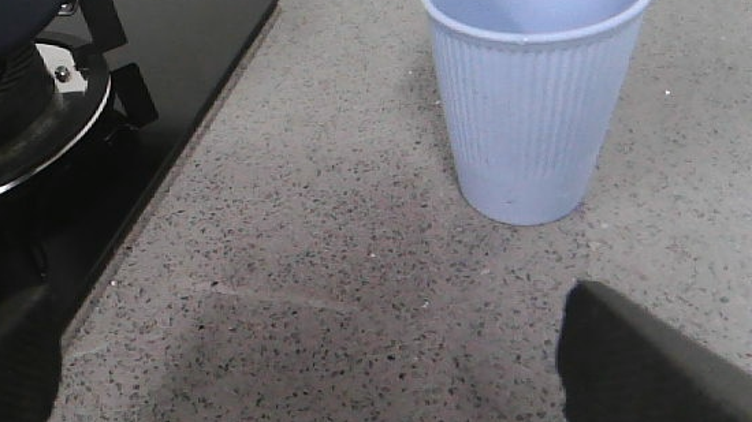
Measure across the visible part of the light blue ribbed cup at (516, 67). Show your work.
True size ≈ 7.6 cm
Edge pixels: (430, 37), (616, 102)
Size in pixels = √((616 − 430)² + (102 − 37)²) = 197 px
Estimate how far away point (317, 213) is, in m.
0.329
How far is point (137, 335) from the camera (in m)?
0.290
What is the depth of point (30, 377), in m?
0.092
